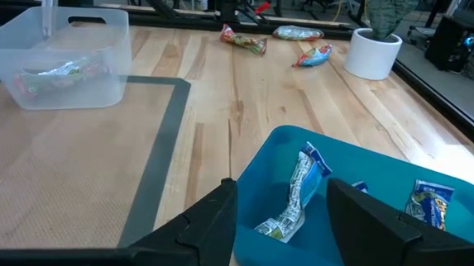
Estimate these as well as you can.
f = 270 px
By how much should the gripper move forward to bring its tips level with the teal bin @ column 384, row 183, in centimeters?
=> 12.4 cm
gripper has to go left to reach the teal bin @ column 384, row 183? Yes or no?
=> no
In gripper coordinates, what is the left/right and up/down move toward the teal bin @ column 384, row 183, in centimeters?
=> 10.2 cm right, 6.2 cm down
